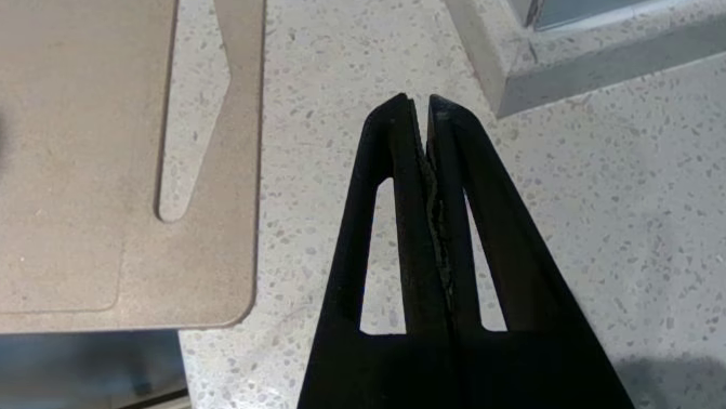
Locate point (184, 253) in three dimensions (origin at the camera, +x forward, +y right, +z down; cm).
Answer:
(33.5, -8.6, 2.3)

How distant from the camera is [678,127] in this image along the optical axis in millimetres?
350

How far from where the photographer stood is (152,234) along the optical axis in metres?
0.341

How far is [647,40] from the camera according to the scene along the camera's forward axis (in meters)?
0.321

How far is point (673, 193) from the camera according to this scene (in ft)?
1.104

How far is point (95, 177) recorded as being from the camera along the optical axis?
1.159 feet

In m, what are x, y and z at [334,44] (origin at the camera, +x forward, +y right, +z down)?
(0.375, -0.016, -0.088)

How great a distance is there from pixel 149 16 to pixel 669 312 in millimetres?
308

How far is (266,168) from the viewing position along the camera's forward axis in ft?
1.139

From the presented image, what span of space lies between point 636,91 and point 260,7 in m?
0.209

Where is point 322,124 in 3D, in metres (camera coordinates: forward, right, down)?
(0.356, -0.021, -0.042)

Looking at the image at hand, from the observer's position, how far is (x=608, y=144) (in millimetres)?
348

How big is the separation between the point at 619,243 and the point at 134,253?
230mm

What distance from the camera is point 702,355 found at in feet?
1.008

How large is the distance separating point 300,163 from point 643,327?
6.90 inches

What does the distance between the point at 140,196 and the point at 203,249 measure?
46 millimetres

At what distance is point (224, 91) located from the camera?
0.365 m

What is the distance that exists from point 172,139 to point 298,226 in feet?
0.274
